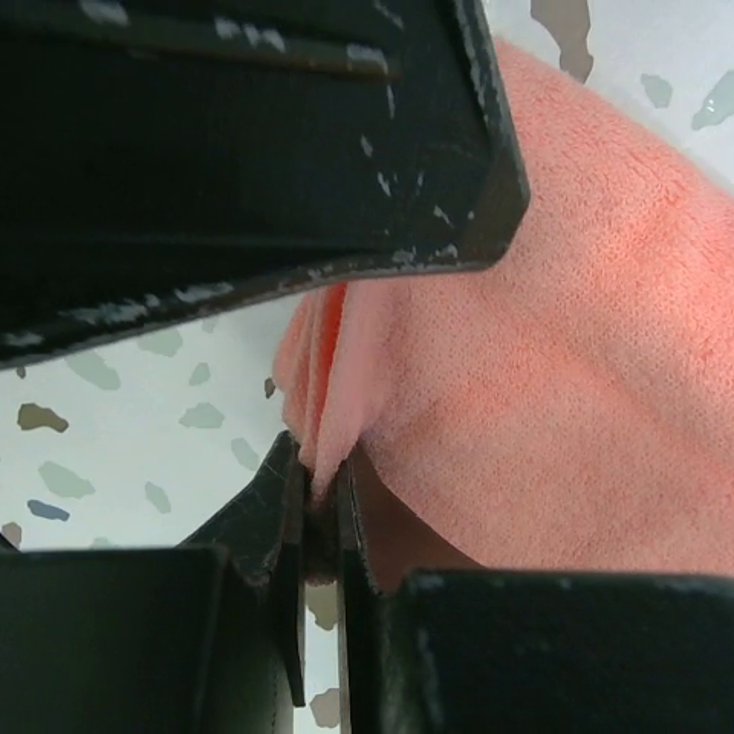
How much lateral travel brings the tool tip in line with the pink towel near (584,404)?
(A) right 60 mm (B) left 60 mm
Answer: A
